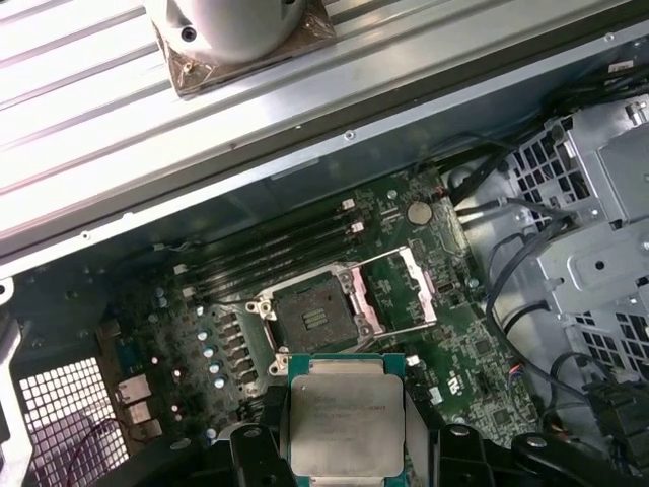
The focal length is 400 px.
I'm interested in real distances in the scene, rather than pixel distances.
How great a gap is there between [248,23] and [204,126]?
0.098 meters

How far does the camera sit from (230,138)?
373mm

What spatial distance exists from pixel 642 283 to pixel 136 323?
0.376m

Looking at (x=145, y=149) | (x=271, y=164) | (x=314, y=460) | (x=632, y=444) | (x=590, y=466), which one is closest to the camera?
(x=590, y=466)

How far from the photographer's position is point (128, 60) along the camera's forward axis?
1.267 feet

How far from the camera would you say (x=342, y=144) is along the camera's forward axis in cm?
19.7

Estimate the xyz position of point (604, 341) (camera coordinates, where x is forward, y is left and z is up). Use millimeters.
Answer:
(310, -221, -73)

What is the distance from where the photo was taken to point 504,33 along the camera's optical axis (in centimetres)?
37.0

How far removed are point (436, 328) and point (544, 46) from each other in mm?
217

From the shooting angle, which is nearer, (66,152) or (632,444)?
(632,444)

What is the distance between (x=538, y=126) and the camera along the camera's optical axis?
30.4 cm

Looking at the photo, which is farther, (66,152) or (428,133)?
(66,152)

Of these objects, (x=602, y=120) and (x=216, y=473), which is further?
(x=602, y=120)

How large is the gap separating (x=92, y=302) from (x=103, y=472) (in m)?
0.113

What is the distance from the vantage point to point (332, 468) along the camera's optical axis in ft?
0.496

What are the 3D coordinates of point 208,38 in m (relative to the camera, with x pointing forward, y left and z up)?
(0.342, 0.097, 0.180)

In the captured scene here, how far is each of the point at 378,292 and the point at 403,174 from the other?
103 millimetres

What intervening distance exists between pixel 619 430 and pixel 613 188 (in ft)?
0.518

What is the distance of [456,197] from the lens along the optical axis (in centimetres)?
35.2

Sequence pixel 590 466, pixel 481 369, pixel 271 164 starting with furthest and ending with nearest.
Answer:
pixel 481 369, pixel 271 164, pixel 590 466

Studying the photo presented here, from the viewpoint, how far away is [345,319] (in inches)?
13.08

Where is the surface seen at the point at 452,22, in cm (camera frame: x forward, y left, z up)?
(37.4, -12.3, 21.1)

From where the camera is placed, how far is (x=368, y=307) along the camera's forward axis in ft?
1.071
